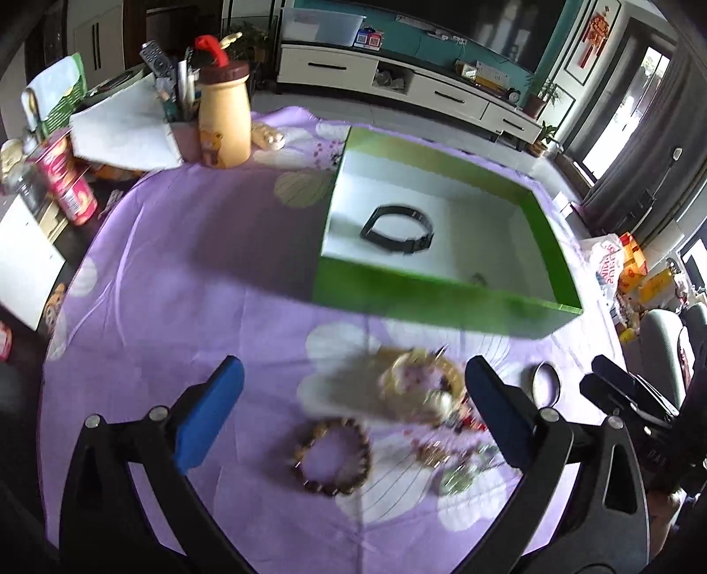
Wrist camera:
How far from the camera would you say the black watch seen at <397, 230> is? 12.1 inches
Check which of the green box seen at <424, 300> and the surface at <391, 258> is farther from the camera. the surface at <391, 258>
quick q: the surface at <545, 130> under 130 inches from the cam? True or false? true
